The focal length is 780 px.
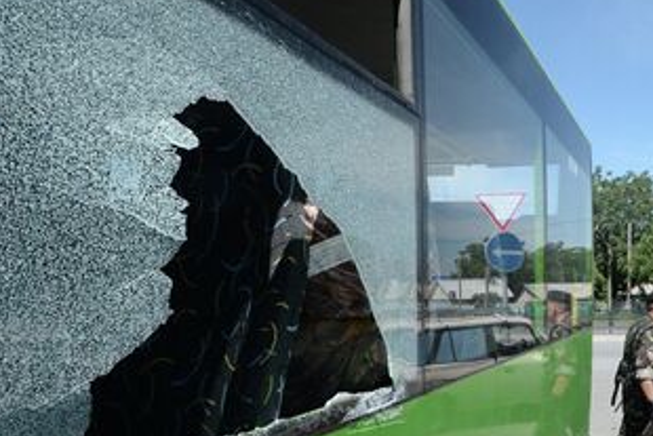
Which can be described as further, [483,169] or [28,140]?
[483,169]

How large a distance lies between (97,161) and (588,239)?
204 inches

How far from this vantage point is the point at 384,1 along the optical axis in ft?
7.30

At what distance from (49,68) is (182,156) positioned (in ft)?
0.86

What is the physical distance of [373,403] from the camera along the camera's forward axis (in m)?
1.87

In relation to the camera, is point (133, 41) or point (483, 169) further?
point (483, 169)

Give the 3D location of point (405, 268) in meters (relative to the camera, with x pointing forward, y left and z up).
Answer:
(2.09, -0.22, -0.14)

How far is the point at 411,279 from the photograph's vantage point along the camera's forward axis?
214 cm

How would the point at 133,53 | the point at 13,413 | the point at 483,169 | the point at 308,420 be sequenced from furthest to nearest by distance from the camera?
the point at 483,169, the point at 308,420, the point at 133,53, the point at 13,413

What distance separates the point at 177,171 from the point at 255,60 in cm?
31

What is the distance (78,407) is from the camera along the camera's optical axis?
3.56ft

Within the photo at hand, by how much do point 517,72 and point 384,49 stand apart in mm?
1544

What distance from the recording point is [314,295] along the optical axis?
166 cm

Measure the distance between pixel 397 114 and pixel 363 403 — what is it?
0.76 metres

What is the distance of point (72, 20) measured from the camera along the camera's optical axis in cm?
113

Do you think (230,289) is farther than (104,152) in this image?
Yes

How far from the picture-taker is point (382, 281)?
1.95 metres

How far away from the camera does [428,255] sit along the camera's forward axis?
2266 millimetres

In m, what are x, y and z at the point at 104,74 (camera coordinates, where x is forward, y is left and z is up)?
(1.16, 0.28, 0.19)

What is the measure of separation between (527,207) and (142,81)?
107 inches

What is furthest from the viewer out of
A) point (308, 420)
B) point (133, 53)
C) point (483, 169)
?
point (483, 169)

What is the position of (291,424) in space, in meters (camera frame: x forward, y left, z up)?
(1.54, 0.06, -0.41)

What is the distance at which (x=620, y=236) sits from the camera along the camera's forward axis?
62236mm
